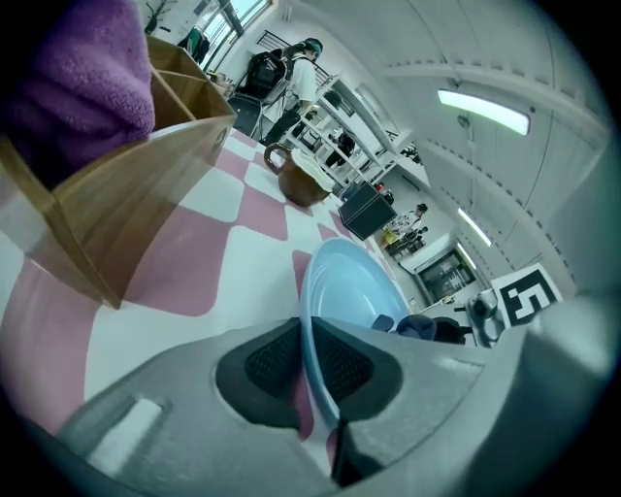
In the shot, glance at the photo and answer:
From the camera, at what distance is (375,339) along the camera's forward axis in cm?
7.1

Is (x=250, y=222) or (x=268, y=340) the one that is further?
(x=250, y=222)

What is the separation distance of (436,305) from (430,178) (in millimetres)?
3716

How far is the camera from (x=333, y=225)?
1.030 ft

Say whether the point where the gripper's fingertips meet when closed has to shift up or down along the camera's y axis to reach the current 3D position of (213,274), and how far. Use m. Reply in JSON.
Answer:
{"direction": "up", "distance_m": 0.033}

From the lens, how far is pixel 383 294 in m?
0.226

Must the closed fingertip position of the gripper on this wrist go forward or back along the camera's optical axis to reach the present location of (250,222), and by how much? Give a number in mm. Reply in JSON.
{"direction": "forward", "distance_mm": 42}

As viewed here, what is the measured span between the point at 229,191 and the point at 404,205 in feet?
19.057

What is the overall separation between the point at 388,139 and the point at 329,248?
10.511 feet

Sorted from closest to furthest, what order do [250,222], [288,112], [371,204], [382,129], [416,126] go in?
1. [250,222]
2. [371,204]
3. [288,112]
4. [382,129]
5. [416,126]

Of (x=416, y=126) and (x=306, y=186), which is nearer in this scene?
(x=306, y=186)

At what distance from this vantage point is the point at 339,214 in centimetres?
40.9

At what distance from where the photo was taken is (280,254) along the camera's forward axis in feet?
0.504

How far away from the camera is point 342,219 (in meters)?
0.384

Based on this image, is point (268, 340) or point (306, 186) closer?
point (268, 340)

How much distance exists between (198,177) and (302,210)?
17.0 cm

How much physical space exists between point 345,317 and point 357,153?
403.1 centimetres

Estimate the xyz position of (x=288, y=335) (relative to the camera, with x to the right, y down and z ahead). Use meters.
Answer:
(-0.012, 0.059, 0.088)

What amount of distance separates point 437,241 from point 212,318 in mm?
5986

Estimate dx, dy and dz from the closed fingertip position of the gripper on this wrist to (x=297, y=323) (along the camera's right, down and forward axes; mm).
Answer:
(-15, 3, -11)

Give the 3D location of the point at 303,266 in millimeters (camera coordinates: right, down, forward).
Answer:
(-4, 23, 166)

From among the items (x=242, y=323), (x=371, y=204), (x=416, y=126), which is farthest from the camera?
(x=416, y=126)

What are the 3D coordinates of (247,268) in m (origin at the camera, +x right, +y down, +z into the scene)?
(-0.050, 0.018, 0.118)

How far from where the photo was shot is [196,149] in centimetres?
8.3

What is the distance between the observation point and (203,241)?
10.2 centimetres

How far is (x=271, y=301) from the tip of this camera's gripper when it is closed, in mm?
38

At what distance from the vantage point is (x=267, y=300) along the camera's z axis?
112 millimetres
